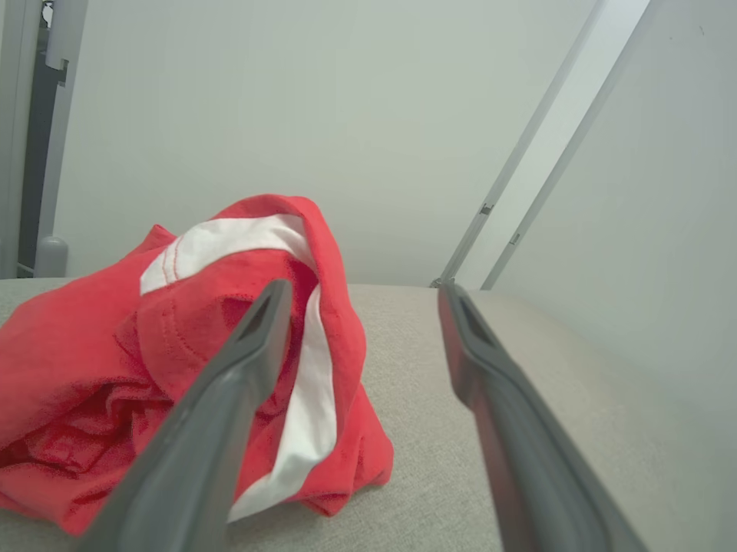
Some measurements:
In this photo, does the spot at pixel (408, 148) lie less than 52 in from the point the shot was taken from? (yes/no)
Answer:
yes
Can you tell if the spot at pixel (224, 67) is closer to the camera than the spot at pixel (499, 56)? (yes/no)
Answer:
yes
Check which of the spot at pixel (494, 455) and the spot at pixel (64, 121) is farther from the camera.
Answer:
the spot at pixel (64, 121)
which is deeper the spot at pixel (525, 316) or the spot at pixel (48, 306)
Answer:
the spot at pixel (525, 316)
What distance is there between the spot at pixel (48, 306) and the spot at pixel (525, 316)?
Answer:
26.6 in
